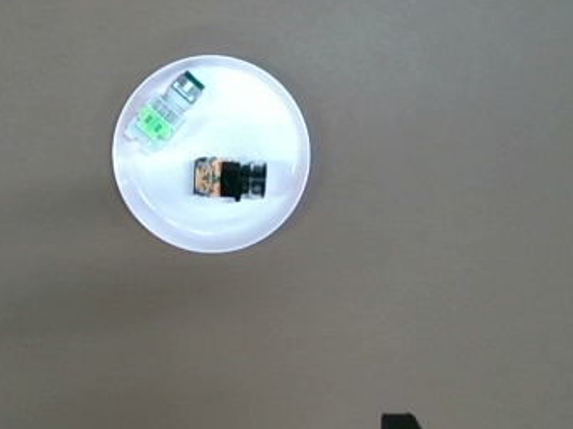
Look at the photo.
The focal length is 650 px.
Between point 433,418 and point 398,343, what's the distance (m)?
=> Close to 0.088 meters.
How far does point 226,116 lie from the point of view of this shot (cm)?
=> Estimated at 60.5 centimeters.
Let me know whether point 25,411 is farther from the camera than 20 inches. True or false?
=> True
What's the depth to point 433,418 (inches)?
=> 26.4 inches from the camera.
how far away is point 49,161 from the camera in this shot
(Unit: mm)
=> Its depth is about 608 millimeters.
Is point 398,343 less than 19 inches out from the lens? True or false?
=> False
